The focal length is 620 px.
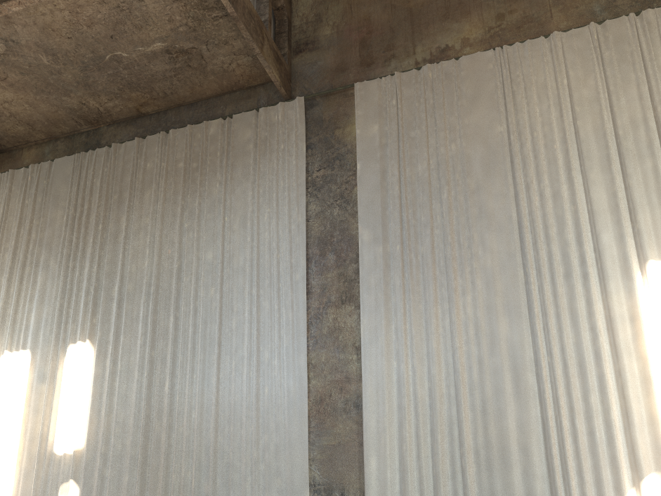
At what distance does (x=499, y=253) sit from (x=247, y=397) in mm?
4558

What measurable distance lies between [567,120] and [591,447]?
5070 mm

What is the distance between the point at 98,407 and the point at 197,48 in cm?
670

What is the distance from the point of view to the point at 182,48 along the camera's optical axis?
38.6ft

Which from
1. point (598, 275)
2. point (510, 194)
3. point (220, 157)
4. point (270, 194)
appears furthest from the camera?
point (220, 157)

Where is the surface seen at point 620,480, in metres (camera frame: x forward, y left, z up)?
(7.52, -3.70, -2.94)

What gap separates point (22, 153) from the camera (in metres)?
14.3

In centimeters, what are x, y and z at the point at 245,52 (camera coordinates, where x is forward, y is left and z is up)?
(1188, 156, 355)

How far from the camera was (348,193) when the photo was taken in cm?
1094

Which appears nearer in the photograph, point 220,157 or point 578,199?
point 578,199

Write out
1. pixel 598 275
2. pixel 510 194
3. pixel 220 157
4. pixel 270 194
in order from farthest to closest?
pixel 220 157 → pixel 270 194 → pixel 510 194 → pixel 598 275

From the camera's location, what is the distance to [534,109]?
10161 mm

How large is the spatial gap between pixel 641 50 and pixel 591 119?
4.51 feet

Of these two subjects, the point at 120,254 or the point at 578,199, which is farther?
the point at 120,254

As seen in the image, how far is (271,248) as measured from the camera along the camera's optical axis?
10811 mm

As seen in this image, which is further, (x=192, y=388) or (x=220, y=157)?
(x=220, y=157)

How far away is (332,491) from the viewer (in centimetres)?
888

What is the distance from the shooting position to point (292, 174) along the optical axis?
11320 millimetres

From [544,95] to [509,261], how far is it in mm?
2888

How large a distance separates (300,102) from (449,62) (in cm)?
277

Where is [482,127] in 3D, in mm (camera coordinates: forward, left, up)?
(10388, -2492, 1947)

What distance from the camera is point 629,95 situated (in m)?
9.76

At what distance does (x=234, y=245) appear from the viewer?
11.1 m
